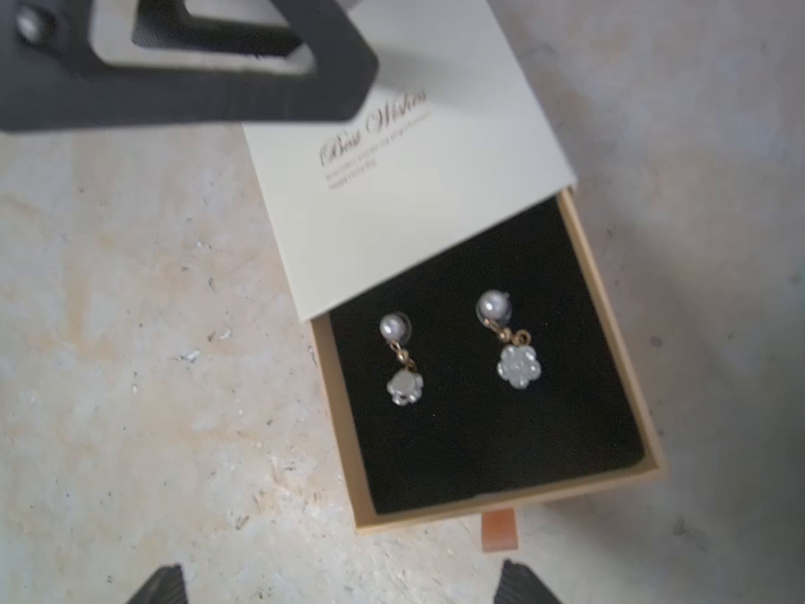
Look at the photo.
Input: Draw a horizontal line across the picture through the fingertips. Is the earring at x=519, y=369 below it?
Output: No.
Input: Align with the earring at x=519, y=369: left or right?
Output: Right.
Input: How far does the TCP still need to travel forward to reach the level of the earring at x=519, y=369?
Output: 0.052 metres.
